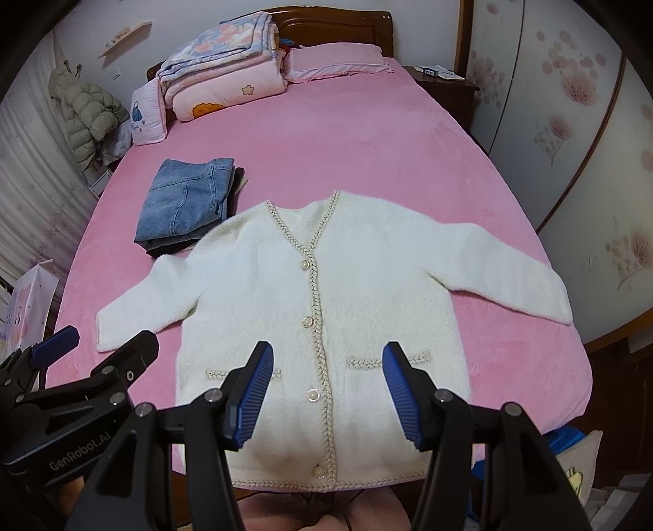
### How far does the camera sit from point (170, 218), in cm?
~53.1cm

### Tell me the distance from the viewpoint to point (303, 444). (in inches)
~13.7in

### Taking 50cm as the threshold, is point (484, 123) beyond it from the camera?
Yes

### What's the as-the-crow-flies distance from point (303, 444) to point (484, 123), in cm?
~208.7cm

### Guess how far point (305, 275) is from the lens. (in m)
~0.505m

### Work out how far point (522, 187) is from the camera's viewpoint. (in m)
~1.108m

